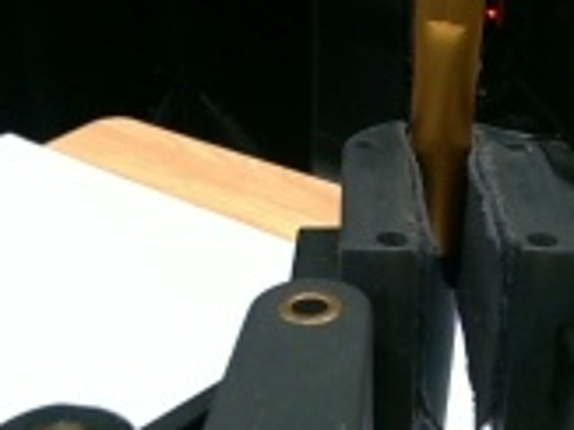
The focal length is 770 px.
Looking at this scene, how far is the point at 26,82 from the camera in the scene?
4.549 ft

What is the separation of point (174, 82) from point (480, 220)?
152.5 cm

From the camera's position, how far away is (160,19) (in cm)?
151.1

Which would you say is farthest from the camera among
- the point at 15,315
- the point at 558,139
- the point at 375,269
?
the point at 558,139

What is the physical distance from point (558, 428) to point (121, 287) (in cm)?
37.9

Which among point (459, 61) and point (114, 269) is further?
point (114, 269)

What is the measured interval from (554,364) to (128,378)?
0.320 m

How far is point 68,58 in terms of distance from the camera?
1.435 meters

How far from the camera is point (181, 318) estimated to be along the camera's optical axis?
16.23 inches

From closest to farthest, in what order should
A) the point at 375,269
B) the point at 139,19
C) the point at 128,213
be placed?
the point at 375,269 → the point at 128,213 → the point at 139,19

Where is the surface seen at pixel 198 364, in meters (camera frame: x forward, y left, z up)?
(0.382, 0.041, -0.072)

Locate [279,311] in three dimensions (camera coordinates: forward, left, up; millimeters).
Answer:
(72, 0, -9)

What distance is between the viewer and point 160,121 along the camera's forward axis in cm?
163.0

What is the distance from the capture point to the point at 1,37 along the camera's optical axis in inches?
51.92

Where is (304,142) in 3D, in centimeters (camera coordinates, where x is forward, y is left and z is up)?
(152.9, -3.9, 14.6)

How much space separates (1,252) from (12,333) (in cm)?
8.2

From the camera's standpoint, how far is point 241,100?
5.210 ft

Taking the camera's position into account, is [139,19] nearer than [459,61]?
No

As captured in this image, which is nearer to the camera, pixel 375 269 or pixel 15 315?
pixel 375 269

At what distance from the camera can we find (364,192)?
90 millimetres

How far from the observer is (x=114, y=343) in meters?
0.399

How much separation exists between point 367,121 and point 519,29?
0.568 m

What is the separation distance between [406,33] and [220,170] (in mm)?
1114
